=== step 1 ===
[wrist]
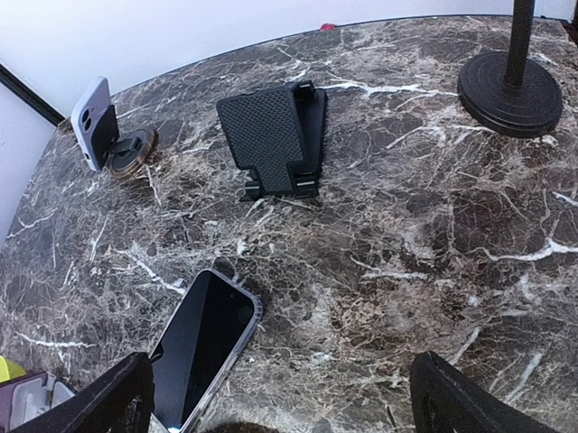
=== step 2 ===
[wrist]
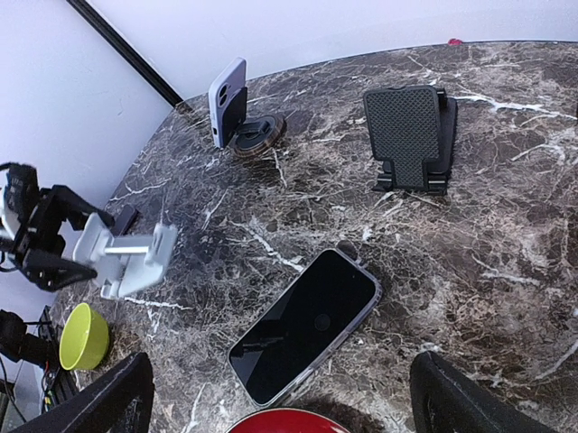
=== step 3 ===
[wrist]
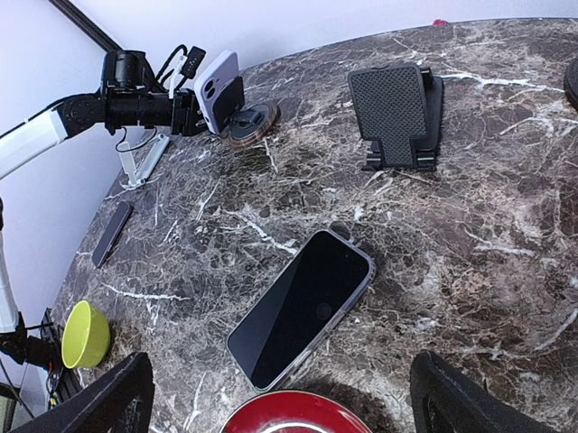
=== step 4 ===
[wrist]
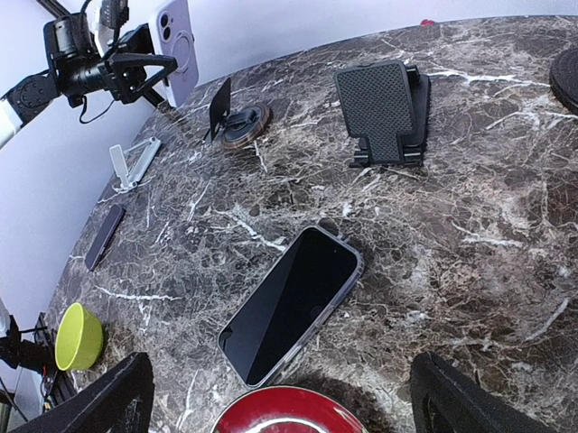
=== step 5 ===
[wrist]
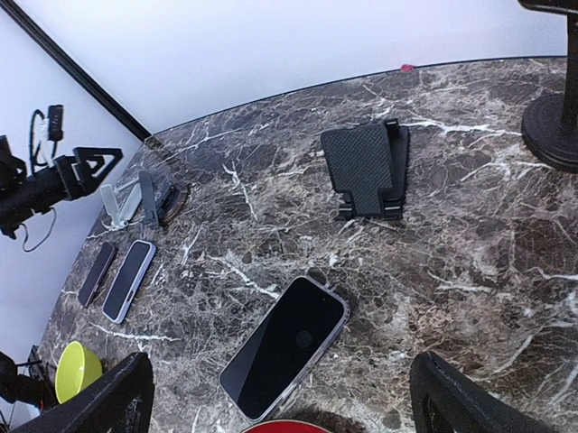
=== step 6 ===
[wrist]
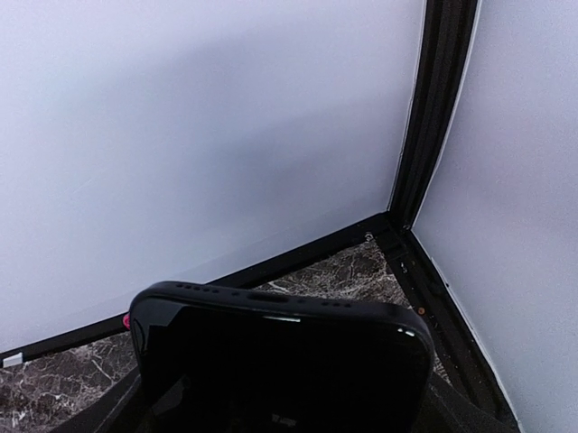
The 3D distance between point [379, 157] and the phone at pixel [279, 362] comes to 30 centimeters.
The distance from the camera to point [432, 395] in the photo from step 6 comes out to 7 centimeters.
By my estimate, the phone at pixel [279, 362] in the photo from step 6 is 6 centimeters from the camera.
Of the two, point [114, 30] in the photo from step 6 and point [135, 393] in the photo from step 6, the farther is point [114, 30] in the photo from step 6.
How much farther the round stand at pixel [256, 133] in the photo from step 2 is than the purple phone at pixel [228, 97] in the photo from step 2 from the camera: 7 centimeters.
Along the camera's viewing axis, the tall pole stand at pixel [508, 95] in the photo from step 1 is 22 centimeters out.
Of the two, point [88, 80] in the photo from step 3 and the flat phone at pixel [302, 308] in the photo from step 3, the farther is point [88, 80] in the photo from step 3.
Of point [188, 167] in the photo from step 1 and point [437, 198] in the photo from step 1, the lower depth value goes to point [437, 198] in the photo from step 1.
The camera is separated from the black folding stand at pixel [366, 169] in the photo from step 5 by 29 centimeters.
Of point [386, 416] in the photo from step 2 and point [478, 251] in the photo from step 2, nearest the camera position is point [386, 416] in the photo from step 2.
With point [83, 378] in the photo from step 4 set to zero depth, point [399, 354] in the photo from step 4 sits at -19 centimeters.
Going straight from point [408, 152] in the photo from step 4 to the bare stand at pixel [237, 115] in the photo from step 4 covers 30 centimeters.
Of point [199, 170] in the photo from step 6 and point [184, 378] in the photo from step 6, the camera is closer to point [184, 378] in the photo from step 6.
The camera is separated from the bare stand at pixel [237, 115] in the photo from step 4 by 47 centimeters.
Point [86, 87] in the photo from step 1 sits 61 centimeters from the camera.
